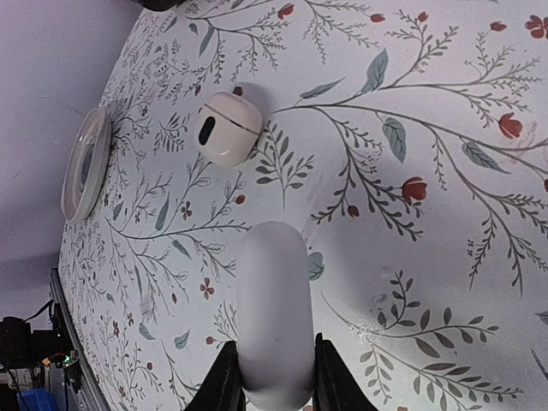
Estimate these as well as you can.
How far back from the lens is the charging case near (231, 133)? 16.5 cm.
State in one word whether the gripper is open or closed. Closed
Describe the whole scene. A dark gripper reaches in from the bottom of the view around a smooth, elongated white object. Beneath it is a pale surface printed with red flowers and grey-green leafy vines, with a small white case with a dark oval mark lying further away. A white rounded object sits near the left edge, and part of a dark object shows at the top.
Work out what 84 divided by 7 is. 84 divided by 7 is 12.
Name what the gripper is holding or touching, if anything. A smooth white rounded object
